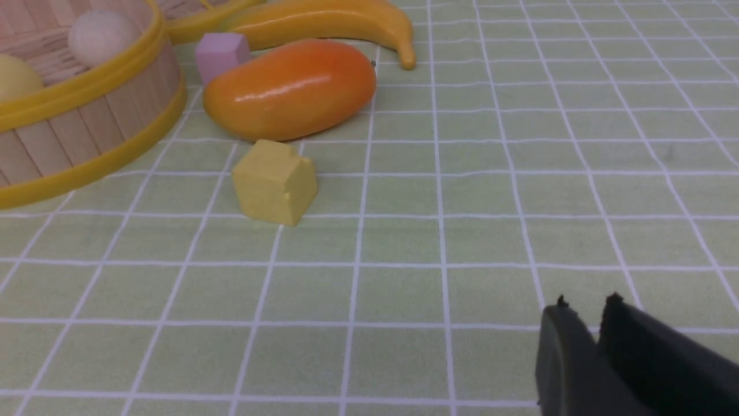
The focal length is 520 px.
**Question:** Which object lies further away from the lens, pixel (159, 156) or pixel (19, 377)?
**Answer:** pixel (159, 156)

**Question:** Which object lies further away from the lens, pixel (403, 89) or pixel (191, 255)?
**Answer:** pixel (403, 89)

**Question:** Which object lies further away from the lens, pixel (279, 383) or pixel (308, 220)?
**Answer:** pixel (308, 220)

**Question:** Estimate how far pixel (168, 190) lies from pixel (191, 255) in the physical scene.
**Answer:** ~6.3 cm

**Question:** Compute the depth of pixel (168, 190) in camera coordinates.
**Answer:** ~33.7 cm

**Question:** Using depth, how far is pixel (403, 89) from pixel (159, 156)?
**Answer:** ~19.0 cm

**Question:** Work out how far pixel (308, 220) is from pixel (19, 377).
**Answer:** ~16.0 cm

